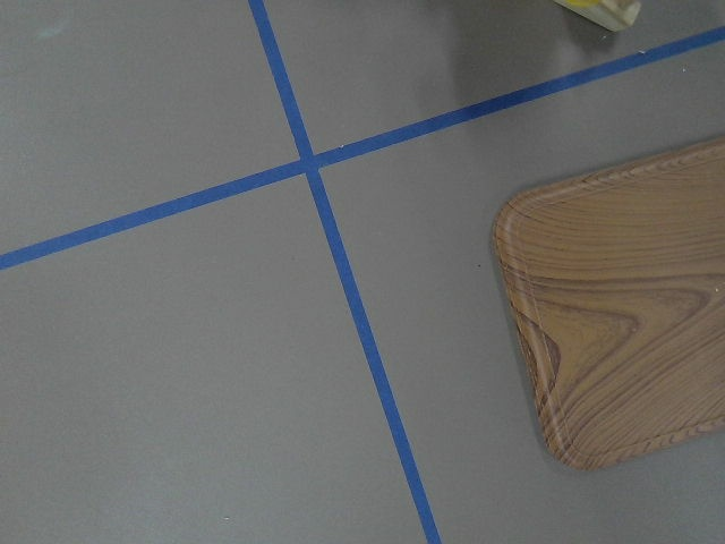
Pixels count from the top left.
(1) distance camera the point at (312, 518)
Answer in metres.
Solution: About 0.405 m.
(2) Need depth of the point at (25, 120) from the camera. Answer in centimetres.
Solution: The camera is 37.5 cm from the point at (25, 120).
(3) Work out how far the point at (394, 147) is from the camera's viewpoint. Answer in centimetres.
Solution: Maybe 39.3 cm.
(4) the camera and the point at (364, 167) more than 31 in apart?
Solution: No
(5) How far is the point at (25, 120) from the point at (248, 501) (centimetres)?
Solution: Approximately 32.4 cm.
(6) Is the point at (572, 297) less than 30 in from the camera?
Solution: Yes
